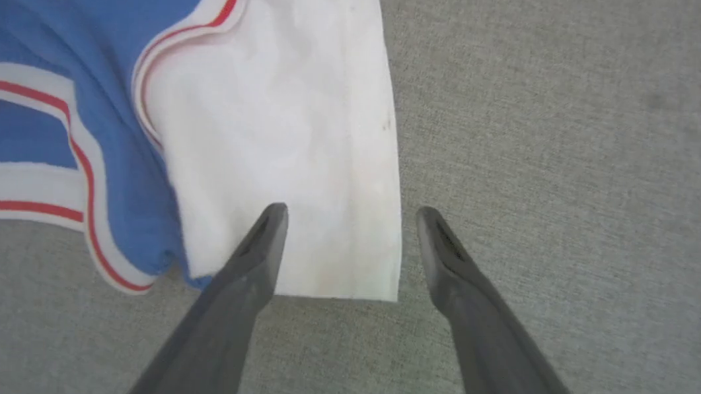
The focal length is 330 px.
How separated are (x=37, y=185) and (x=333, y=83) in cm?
13.4

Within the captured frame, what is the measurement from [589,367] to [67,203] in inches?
8.62

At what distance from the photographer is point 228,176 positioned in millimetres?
121

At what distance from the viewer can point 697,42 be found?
0.139 m

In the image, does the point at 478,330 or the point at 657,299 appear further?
the point at 657,299

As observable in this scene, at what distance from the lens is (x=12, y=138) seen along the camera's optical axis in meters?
0.133

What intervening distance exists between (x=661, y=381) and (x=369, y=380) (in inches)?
4.41

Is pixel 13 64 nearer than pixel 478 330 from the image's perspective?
No

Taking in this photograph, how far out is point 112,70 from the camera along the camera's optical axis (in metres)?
0.122

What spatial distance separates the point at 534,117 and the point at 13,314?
0.235 meters

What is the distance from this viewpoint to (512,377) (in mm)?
59

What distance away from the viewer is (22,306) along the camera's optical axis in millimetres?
131

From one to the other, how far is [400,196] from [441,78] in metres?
0.052

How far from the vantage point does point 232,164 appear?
122 mm

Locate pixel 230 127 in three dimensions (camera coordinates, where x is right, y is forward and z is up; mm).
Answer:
(-46, 123, 27)

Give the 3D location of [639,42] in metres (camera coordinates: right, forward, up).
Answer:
(0.126, 0.138, 0.067)

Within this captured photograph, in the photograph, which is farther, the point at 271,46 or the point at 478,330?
the point at 271,46

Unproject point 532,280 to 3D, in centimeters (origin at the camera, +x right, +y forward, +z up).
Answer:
(6.9, 12.7, -3.2)

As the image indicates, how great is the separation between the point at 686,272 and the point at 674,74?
0.272 ft

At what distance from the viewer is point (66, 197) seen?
131mm

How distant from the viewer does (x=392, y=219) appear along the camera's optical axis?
0.417 feet
